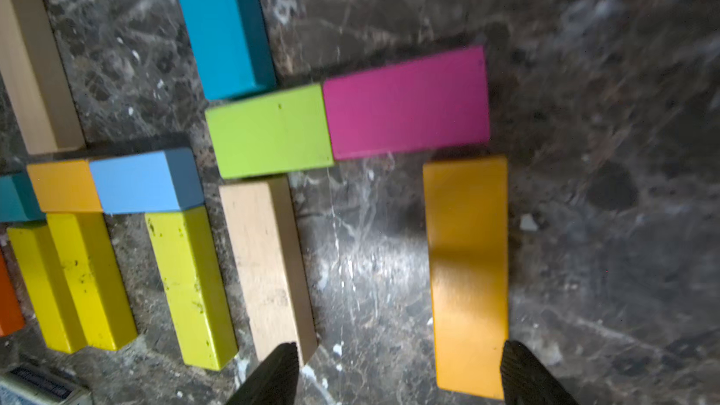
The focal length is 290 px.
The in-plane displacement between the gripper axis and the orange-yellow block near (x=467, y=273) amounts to 26 millimeters to the right and 13 millimeters up.
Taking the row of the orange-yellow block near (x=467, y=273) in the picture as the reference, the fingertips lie below it.
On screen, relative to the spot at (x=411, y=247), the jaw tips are lower.
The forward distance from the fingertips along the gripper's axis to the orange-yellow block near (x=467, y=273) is 22 millimeters.
